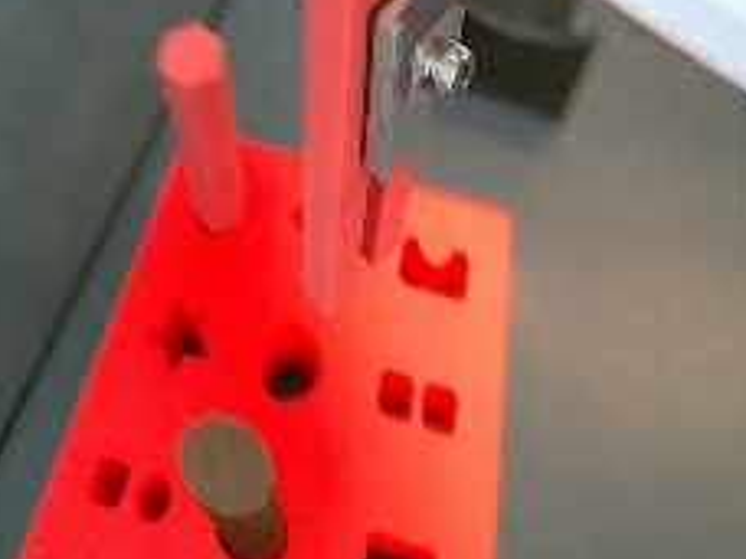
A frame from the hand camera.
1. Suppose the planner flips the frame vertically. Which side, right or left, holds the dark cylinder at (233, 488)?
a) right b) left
b
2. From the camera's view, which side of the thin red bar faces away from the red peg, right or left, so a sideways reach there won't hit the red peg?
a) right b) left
a
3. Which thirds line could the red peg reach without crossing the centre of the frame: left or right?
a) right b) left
b
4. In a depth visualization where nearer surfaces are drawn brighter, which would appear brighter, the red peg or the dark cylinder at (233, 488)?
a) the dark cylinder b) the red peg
a
